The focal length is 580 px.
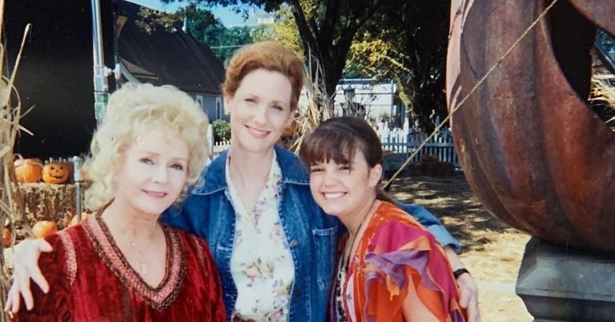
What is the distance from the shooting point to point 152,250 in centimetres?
166

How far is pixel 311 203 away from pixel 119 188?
0.66 m

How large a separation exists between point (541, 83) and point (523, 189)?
0.82ft

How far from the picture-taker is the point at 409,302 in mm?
1532

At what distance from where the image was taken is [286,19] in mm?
22656

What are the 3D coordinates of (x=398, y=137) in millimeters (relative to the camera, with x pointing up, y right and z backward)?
(688, 2685, -17250)

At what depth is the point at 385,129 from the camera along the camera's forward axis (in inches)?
773

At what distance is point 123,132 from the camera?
5.27 ft

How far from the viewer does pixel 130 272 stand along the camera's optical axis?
5.14 ft

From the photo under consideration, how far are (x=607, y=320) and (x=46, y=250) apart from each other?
139 cm

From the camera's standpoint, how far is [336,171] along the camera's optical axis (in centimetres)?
175

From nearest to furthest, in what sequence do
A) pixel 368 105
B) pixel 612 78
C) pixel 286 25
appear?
pixel 612 78
pixel 368 105
pixel 286 25

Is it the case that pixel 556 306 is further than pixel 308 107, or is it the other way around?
pixel 308 107

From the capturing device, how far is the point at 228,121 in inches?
1284

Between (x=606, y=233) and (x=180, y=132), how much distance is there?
1121mm

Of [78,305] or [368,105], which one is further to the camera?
[368,105]

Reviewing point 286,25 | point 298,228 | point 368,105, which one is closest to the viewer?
point 298,228

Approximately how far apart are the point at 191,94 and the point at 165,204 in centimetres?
2753

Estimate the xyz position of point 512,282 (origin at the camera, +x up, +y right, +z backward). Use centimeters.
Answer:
(-107, 181, -514)

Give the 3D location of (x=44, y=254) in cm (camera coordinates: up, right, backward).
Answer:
(-24, -67, -148)

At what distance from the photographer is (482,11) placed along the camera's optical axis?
4.38 feet

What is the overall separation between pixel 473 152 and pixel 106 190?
1.00 metres

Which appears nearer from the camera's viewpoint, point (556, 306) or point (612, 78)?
point (556, 306)
